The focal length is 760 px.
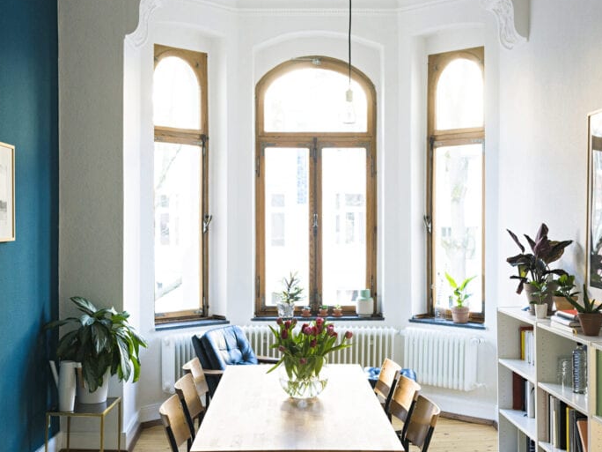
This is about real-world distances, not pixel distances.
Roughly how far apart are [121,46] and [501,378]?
367cm

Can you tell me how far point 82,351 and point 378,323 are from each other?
2933 mm

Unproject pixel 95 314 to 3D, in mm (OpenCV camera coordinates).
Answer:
(-1430, 615, 5344)

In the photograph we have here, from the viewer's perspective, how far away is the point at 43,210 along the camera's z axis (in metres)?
5.45

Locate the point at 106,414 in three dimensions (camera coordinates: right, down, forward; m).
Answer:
(-1.46, 1.42, 5.75)

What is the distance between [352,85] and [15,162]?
139 inches

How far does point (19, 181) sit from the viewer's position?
4.95 meters

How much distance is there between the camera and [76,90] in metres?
5.73

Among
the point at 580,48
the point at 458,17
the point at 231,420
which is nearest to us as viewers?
the point at 231,420

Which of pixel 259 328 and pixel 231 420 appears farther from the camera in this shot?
pixel 259 328

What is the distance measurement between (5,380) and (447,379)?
3697mm

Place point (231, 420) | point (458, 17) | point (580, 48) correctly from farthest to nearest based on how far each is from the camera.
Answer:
1. point (458, 17)
2. point (580, 48)
3. point (231, 420)

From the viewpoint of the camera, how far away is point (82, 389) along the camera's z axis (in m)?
5.27

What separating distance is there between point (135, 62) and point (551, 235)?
3466 mm

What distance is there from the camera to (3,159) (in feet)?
15.1

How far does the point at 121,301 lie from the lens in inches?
224

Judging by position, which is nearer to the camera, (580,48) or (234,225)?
(580,48)

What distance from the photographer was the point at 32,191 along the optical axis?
17.1 feet

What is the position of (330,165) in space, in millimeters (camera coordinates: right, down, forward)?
(287, -586, 7336)

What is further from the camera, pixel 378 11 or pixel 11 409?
pixel 378 11

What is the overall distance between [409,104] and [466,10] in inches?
38.1

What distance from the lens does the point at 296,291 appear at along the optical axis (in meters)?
7.20

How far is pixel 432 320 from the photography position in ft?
22.7
